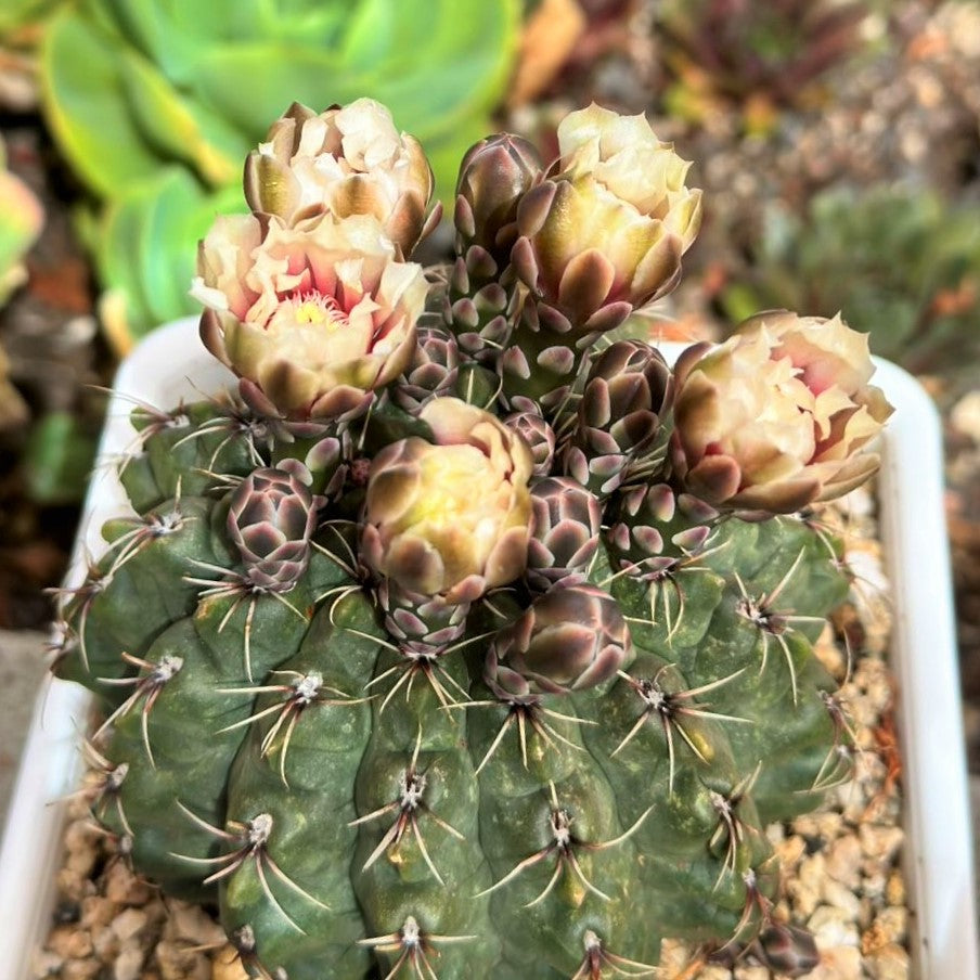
Query: Determine the physical width of the open flower at pixel [308, 310].
Result: 23 mm
Query: What's the real length of the green cactus body at pixel [460, 755], longest dimension?
a. 44 mm
b. 88 mm
Result: b. 88 mm
Query: I want to know how far the open flower at pixel [308, 310] is from the camera.
a. 114 mm
b. 168 mm
Result: b. 168 mm
Query: Find the depth of the yellow flower center at pixel [311, 310].
a. 168 mm
b. 111 mm
Result: a. 168 mm
